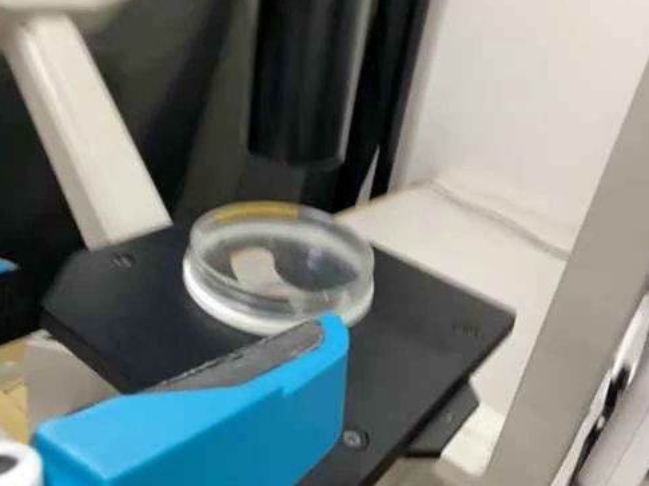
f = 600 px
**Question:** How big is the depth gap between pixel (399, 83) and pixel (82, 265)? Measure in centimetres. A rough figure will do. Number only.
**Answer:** 63

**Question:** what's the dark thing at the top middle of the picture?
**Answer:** it's a black cylinder hanging down, like a microscope or camera lens tube.

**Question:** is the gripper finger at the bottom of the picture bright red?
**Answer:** no, it's blue

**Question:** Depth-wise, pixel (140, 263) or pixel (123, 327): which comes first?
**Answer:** pixel (123, 327)

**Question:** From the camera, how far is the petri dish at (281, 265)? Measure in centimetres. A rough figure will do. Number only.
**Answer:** 32

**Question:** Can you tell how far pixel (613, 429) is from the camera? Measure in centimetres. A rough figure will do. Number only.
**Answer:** 24

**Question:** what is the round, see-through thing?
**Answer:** it's a clear petri dish.

